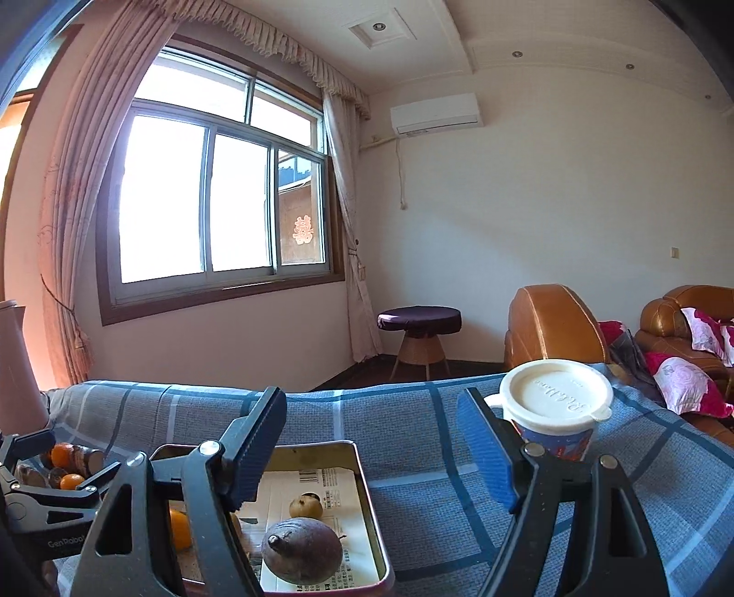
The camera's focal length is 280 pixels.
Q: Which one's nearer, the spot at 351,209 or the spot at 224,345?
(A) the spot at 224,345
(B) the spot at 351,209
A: (A) the spot at 224,345
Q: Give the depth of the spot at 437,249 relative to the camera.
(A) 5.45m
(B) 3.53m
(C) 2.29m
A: (C) 2.29m
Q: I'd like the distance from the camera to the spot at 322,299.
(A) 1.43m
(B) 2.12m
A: (B) 2.12m
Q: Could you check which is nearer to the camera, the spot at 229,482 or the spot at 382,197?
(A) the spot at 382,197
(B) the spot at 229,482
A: (B) the spot at 229,482
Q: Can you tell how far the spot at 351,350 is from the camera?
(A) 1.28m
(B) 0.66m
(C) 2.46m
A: (C) 2.46m
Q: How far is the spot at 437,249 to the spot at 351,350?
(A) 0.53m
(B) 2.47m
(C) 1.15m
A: (C) 1.15m
